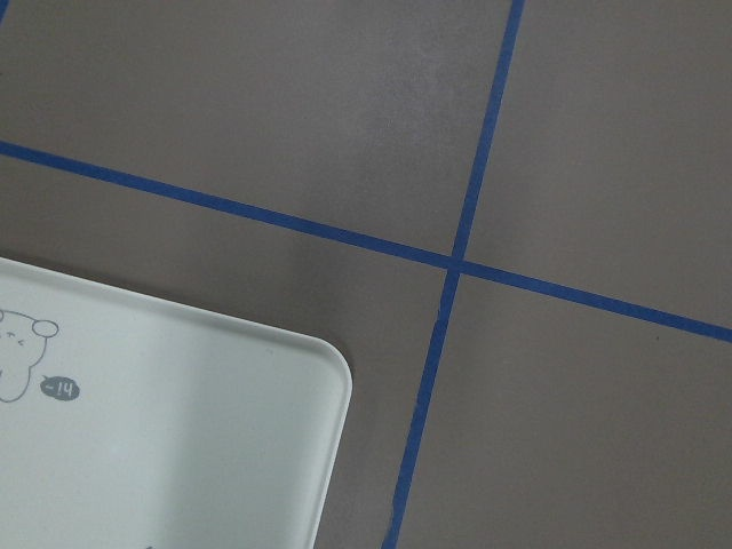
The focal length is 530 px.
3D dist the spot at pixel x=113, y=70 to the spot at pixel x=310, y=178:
177mm.
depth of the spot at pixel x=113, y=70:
413mm.
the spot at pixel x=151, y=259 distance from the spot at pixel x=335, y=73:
203mm.
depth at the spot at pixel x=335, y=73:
420mm.
